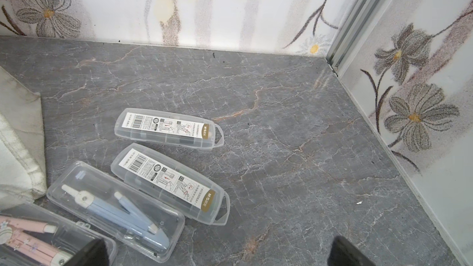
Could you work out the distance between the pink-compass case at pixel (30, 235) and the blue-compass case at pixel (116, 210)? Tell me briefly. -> Somewhere around 7.3 cm.
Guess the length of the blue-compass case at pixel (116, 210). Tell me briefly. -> It's about 14.5 cm long.
